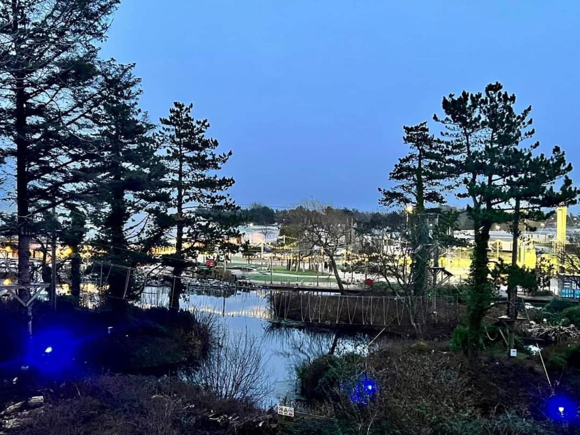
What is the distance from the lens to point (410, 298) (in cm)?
1581

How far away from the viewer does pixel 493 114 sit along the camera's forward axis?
13883 millimetres

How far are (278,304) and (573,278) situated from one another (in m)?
14.1

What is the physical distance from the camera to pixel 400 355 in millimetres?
9617

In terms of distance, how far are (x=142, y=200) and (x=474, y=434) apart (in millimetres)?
11937

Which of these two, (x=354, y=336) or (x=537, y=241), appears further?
(x=537, y=241)

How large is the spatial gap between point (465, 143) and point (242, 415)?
12.7 m

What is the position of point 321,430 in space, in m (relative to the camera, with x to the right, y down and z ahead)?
(0.48, 3.24, 6.23)

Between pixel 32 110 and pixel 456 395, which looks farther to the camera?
pixel 32 110

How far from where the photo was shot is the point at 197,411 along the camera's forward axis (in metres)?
7.29

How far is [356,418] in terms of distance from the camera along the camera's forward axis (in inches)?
224

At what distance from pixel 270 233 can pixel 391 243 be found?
79.8 ft

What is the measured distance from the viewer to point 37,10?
8.81m

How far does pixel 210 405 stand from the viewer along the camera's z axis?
24.9ft

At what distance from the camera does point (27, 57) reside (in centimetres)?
580

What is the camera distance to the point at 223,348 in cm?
1050

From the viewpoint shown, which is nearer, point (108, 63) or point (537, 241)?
point (108, 63)

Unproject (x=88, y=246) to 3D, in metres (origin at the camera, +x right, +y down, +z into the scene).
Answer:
(-6.66, 0.95, 13.55)

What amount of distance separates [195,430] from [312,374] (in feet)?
15.4

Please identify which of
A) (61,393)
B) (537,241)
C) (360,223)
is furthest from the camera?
(537,241)

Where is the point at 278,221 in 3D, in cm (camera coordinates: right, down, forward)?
(-120, 42, 4262)

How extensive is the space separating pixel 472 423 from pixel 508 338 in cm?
597

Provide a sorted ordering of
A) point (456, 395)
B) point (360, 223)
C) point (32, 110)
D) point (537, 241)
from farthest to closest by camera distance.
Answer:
point (537, 241)
point (360, 223)
point (32, 110)
point (456, 395)
